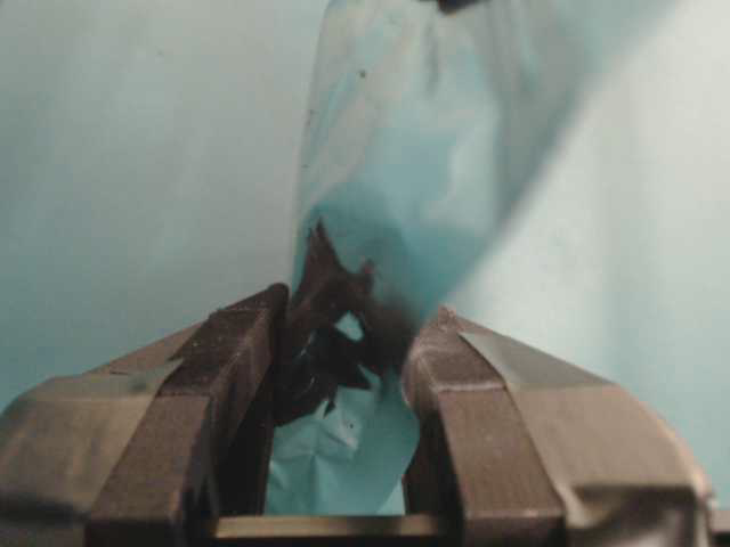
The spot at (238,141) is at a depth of twenty-one centimetres.
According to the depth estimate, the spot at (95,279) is eighteen centimetres from the camera.
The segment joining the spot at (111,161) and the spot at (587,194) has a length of fourteen centimetres.
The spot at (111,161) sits twenty centimetres from the camera.
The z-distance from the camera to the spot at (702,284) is twenty-one centimetres.
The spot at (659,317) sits twenty centimetres from the camera.
